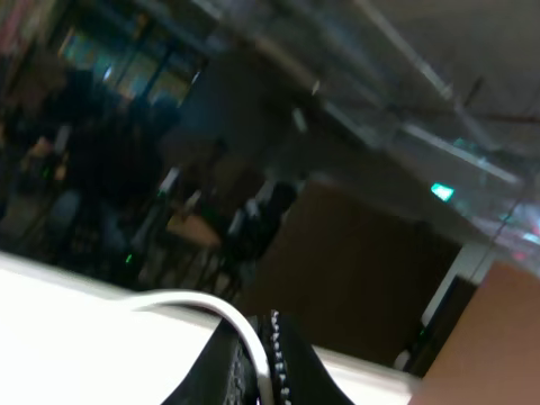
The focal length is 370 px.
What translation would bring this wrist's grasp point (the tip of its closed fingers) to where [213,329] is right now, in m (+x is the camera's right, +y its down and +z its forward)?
(-0.094, 0.183, 0.527)

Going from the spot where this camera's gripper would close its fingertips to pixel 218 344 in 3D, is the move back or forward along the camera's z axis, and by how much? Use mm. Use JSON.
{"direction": "back", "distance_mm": 22}

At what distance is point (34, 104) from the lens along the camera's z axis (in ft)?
4.262

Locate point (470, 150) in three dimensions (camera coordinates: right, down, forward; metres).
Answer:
(1.055, -0.275, 1.948)

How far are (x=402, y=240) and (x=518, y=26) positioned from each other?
2.955 feet

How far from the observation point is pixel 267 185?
5.700 feet

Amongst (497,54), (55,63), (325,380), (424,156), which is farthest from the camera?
(424,156)

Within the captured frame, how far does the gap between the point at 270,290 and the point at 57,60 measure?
120.3 centimetres

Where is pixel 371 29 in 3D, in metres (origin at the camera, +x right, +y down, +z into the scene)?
(0.438, -0.745, 1.584)

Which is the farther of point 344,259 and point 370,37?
point 370,37

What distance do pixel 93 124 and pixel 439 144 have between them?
162.0 centimetres

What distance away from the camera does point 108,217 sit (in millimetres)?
1496

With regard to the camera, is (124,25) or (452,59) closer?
(124,25)

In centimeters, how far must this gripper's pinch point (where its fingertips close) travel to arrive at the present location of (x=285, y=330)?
1.6

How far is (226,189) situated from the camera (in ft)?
5.455

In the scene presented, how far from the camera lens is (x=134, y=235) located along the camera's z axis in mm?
1551

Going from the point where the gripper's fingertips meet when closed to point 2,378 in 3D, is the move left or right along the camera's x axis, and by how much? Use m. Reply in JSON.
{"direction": "left", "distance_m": 0.356}

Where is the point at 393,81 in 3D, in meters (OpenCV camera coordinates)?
(0.589, -0.579, 1.766)

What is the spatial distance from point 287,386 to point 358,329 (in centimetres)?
118.5

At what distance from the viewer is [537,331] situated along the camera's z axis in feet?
2.591

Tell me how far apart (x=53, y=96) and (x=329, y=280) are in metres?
1.222

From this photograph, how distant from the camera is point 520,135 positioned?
1.760 meters

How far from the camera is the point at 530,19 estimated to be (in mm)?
1298

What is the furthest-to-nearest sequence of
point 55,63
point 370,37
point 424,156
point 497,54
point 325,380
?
1. point 424,156
2. point 370,37
3. point 497,54
4. point 55,63
5. point 325,380

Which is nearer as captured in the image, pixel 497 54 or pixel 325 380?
pixel 325 380

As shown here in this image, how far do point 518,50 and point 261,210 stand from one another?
1.215m

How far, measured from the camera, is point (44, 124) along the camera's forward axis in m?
1.328
